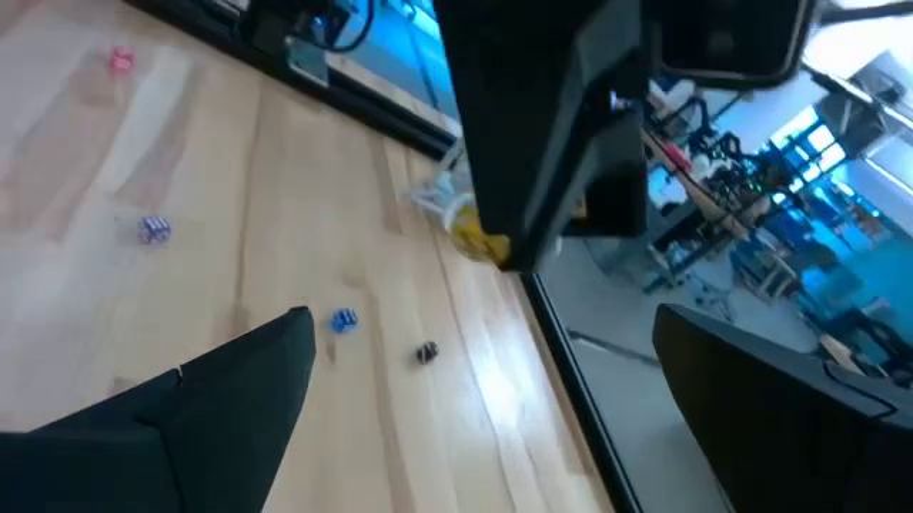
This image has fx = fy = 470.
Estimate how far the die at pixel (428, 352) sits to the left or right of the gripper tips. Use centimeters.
left: 3.3 cm
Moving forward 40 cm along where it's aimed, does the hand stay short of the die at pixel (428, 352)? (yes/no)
no
